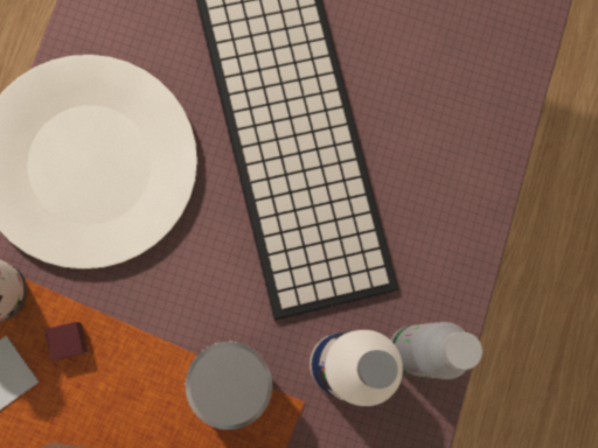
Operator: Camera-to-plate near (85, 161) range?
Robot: Roughly 28.8 inches from the viewpoint.
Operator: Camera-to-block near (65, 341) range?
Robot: Roughly 26.4 inches from the viewpoint.
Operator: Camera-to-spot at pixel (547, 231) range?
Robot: Roughly 64.3 inches from the viewpoint.
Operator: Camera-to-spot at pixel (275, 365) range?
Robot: Roughly 28.5 inches from the viewpoint.
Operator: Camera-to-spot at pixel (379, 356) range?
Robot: Roughly 22.5 inches from the viewpoint.
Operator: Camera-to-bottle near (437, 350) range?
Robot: Roughly 24.1 inches from the viewpoint.
